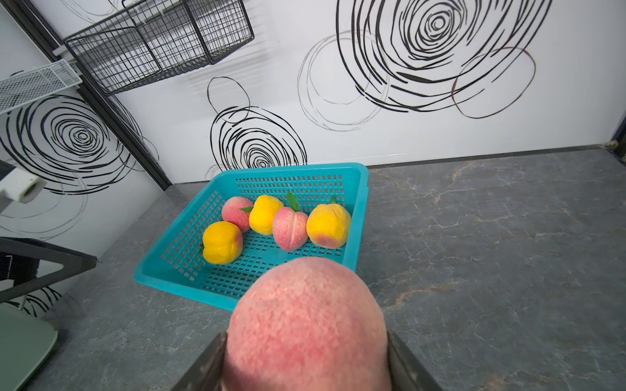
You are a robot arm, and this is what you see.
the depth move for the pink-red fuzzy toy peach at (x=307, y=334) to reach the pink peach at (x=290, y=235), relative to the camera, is farther
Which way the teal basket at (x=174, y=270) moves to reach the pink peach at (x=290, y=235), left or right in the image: right.
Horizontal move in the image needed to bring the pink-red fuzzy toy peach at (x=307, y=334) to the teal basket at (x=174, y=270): left.
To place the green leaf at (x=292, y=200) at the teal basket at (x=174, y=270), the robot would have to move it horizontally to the left in the image.
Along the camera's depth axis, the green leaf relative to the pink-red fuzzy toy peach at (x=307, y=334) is farther.
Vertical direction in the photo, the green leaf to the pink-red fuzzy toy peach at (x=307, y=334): down.
